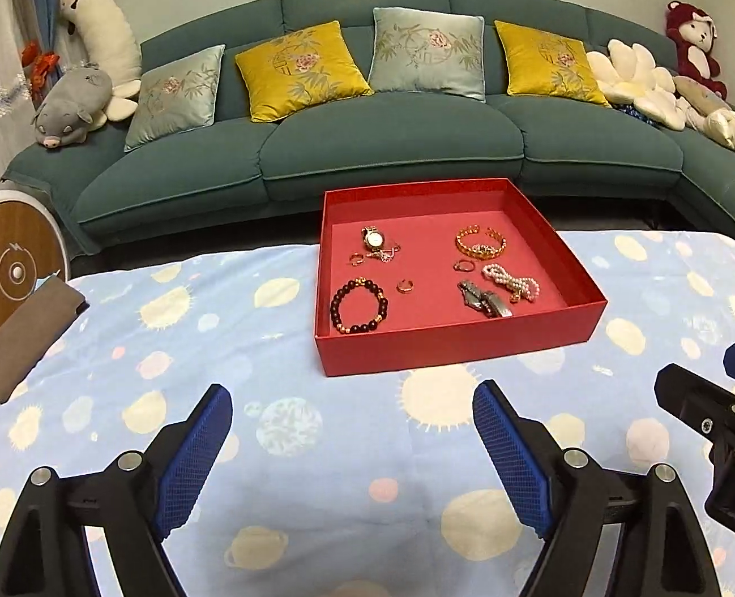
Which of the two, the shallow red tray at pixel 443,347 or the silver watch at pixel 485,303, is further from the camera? The silver watch is more distant.
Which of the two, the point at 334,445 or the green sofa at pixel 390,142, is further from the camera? The green sofa at pixel 390,142 is more distant.
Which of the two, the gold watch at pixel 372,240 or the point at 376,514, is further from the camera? The gold watch at pixel 372,240 is more distant.
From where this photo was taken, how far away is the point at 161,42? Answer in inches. The point at 161,42 sits about 42.6 inches away.
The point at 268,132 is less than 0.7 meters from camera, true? No
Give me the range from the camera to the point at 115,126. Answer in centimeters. Approximately 102.2 centimeters.
